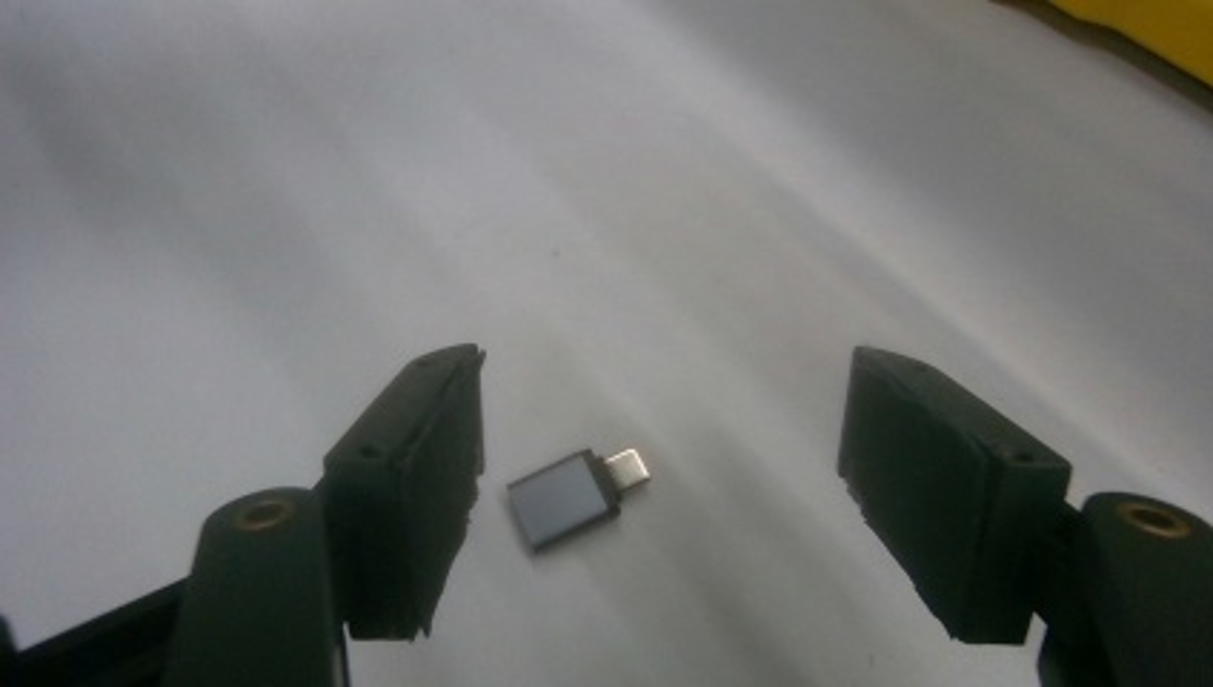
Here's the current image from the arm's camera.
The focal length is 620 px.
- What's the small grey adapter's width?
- The small grey adapter is approximately 1.3 cm in width.
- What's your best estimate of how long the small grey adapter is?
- The estimated length of the small grey adapter is 2.7 cm.
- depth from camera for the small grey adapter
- The camera is separated from the small grey adapter by 11.9 cm.
